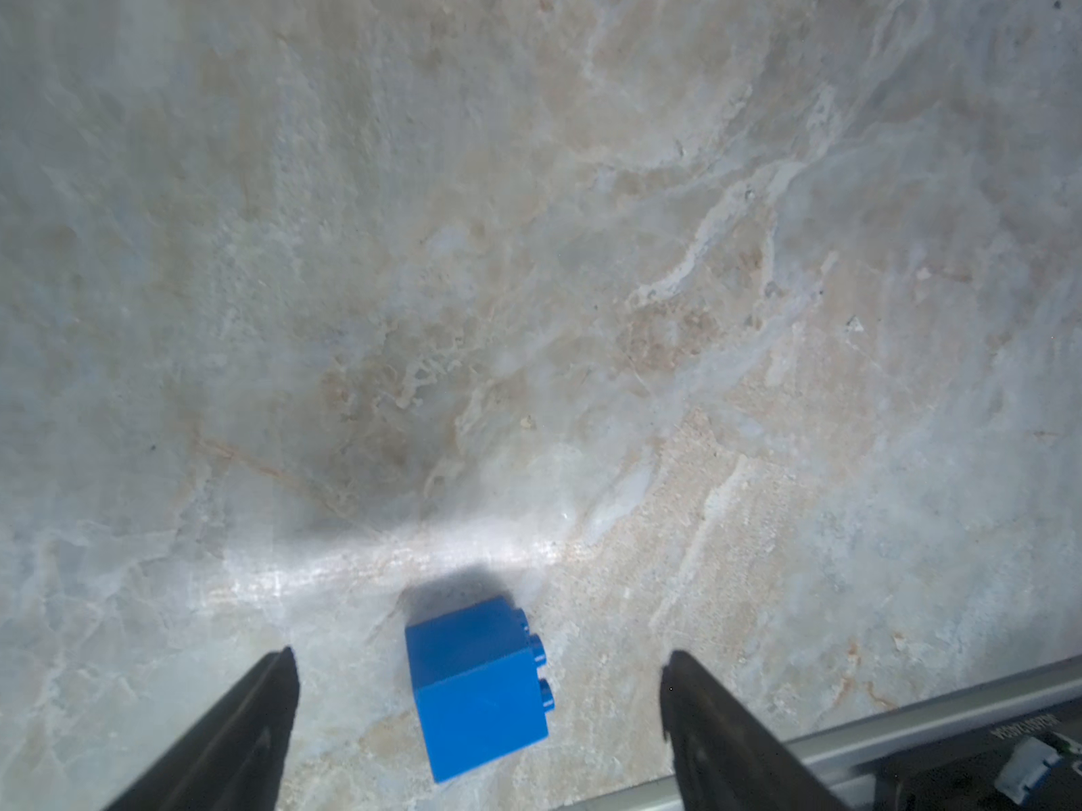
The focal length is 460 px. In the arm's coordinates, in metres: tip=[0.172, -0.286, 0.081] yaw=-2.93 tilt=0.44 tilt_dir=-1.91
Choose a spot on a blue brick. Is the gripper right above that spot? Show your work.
Blue brick: pixel (476, 691)
Going straight down, the gripper lands at: (426, 549)
Error right in the image ≈ 0.011 m
Error up in the image ≈ -0.032 m
Image right, in the arm's axes = (cos(yaw), sin(yaw)) = (cos(-2.93), sin(-2.93)) = (-0.978, -0.210)
Image up, in the arm's axes = (-sin(yaw), cos(yaw)) = (0.210, -0.978)
Move = error right · image right + error up · image up = 0.011 · (-0.978, -0.210) + (-0.032) · (0.210, -0.978) = (-0.017, 0.029) m
Target = tip + move = (0.172, -0.286) + (-0.017, 0.029) = (0.155, -0.257) m
Length of the move = √((-0.017)² + 0.029²) = 0.034 m
Lined up (within 0.02 m)? 0.034 ≥ 0.02, so no
